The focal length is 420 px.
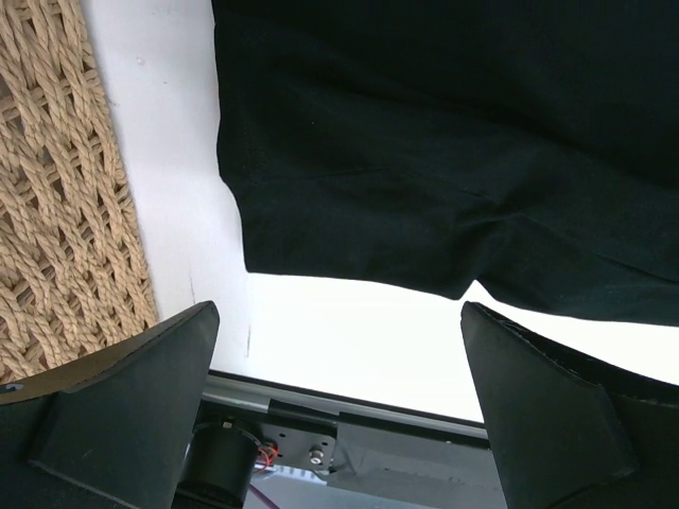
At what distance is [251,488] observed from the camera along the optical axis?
1.425ft

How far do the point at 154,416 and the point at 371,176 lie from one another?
0.489 feet

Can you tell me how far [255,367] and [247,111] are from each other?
0.22 meters

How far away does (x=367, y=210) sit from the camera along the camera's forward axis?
0.22 metres

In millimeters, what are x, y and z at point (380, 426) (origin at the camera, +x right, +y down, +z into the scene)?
(34, 146, 366)

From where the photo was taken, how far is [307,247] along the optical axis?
24.1 cm

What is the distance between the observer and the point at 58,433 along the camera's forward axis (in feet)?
0.22

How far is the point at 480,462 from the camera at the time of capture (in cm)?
37.5

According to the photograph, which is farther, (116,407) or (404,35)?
(404,35)

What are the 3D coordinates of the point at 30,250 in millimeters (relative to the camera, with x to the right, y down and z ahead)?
(-138, -5, 183)

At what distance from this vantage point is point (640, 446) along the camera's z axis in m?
0.06

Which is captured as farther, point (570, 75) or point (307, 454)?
point (307, 454)

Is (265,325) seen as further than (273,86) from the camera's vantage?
Yes

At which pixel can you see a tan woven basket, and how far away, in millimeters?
[64,212], 197 millimeters

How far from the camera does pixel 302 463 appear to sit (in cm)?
41.8

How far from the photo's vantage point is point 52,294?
197mm

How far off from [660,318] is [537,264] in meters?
0.08

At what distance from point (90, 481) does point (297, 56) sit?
0.553 feet
